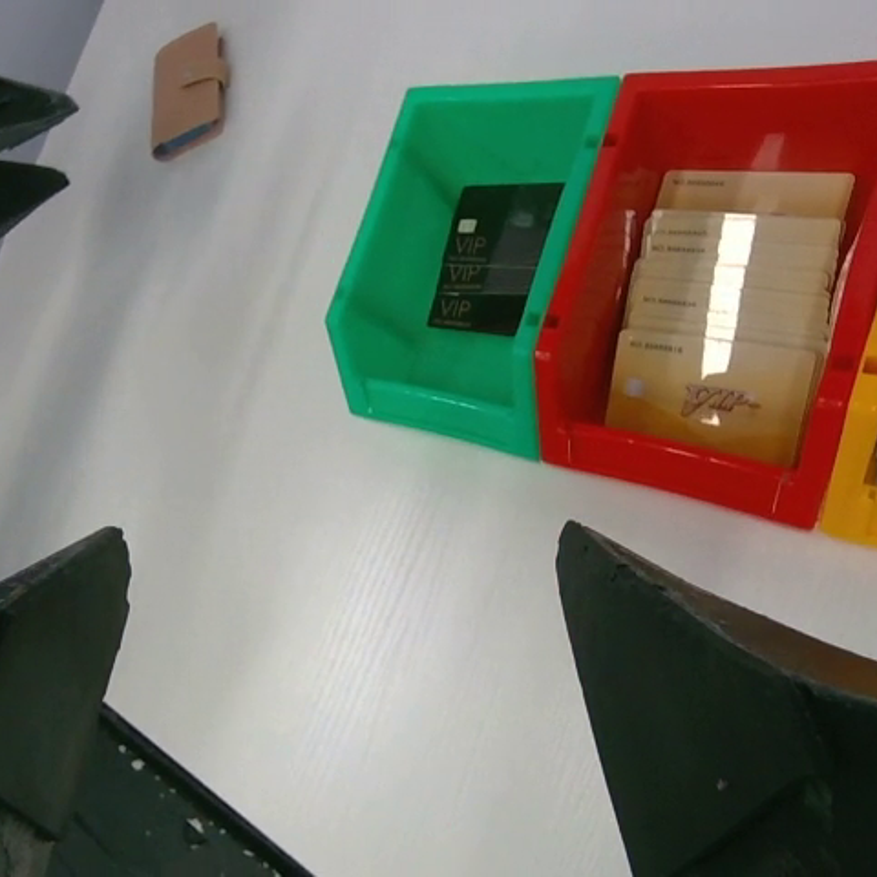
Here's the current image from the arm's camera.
To bring the tool in line with the yellow bin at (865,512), nudge it right.
Depth-wise, along the approach, the yellow bin lies in front of the fingers by 7 centimeters.
